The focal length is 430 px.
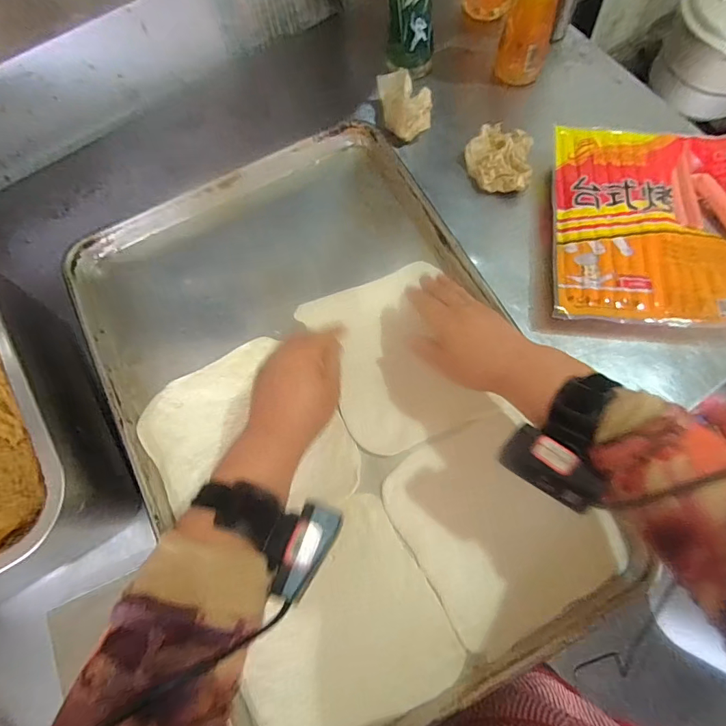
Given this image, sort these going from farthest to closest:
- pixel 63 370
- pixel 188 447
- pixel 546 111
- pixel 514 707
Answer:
pixel 546 111, pixel 63 370, pixel 188 447, pixel 514 707

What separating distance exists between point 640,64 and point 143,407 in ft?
4.97

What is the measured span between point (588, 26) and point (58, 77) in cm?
113.0

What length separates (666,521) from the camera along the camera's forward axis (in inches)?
9.93

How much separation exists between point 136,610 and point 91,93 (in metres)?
0.72

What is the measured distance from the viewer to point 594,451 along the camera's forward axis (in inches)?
11.18

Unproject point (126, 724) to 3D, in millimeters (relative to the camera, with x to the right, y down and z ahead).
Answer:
(-120, 185, 212)

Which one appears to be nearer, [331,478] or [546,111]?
[331,478]

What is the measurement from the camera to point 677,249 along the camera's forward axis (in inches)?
19.58

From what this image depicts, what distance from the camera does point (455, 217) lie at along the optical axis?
1.907 feet

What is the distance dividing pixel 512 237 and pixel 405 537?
0.40 meters

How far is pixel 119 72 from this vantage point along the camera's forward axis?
66.5 centimetres

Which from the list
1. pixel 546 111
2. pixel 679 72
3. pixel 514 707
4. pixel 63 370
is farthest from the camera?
pixel 679 72

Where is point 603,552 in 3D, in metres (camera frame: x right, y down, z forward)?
(0.232, 0.183, 0.383)

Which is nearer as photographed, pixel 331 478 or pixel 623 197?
pixel 331 478

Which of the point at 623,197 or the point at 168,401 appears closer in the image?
the point at 168,401

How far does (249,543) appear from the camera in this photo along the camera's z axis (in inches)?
11.43

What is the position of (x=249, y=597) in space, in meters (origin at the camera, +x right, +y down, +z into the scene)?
(-0.074, 0.154, 0.273)

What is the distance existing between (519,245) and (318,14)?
0.54 metres

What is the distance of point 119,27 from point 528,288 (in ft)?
2.12

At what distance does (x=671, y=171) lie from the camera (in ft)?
1.77

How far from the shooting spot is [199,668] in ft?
0.78

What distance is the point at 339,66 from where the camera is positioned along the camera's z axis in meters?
0.79
